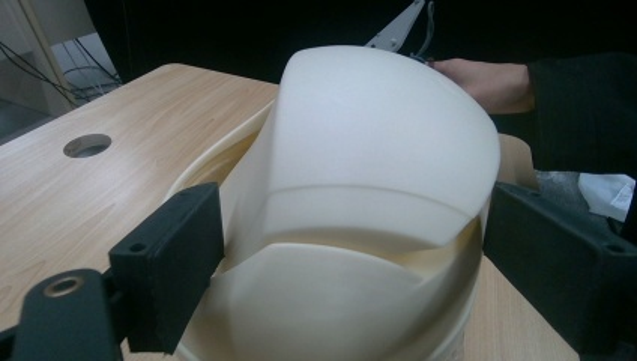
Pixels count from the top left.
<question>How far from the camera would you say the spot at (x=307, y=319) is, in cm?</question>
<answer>7.2 cm</answer>
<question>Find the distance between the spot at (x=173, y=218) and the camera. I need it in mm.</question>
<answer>76 mm</answer>
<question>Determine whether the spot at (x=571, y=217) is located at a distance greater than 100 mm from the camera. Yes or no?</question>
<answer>no</answer>
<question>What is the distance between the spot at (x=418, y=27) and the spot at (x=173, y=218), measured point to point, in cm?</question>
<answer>32.0 cm</answer>
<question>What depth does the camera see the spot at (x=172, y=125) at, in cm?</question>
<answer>43.1 cm</answer>
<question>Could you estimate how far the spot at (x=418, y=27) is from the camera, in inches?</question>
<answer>12.6 in</answer>
